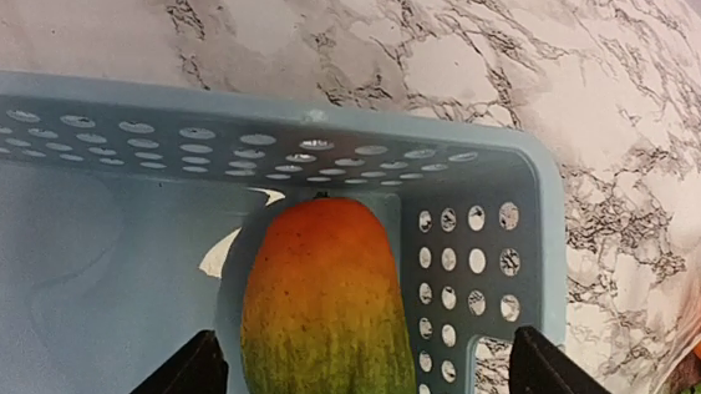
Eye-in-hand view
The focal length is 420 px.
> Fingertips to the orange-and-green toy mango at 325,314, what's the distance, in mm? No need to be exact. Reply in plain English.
I estimate 24 millimeters.
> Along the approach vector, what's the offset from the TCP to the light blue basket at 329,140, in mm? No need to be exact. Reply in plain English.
31 millimeters from the fingertips.
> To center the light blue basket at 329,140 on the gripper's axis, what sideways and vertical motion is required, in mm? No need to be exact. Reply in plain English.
It's 9 millimeters left and 43 millimeters up.
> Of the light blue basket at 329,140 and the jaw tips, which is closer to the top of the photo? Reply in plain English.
The light blue basket at 329,140 is closer to the top edge than the jaw tips.
